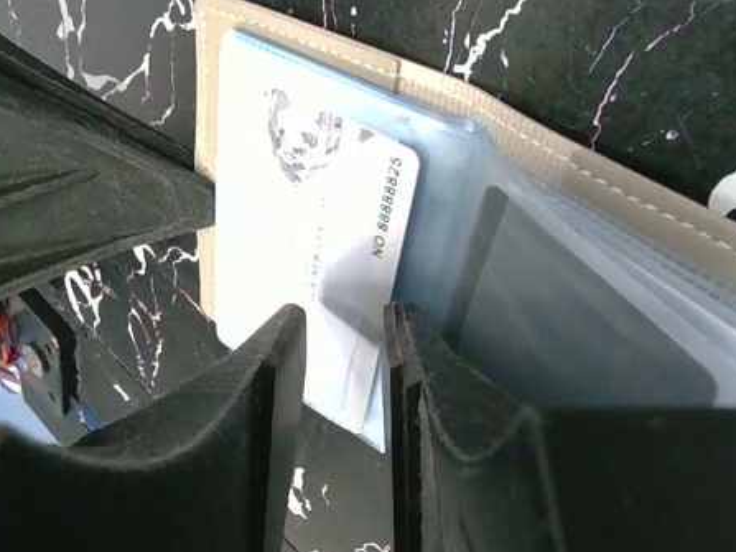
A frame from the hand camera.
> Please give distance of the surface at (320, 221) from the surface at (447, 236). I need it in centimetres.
approx. 3 cm
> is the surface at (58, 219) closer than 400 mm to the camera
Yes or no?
yes
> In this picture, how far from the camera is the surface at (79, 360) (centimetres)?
approx. 33 cm
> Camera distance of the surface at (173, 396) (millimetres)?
approx. 90 mm
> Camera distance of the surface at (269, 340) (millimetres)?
approx. 116 mm
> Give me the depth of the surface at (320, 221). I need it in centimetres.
approx. 15 cm
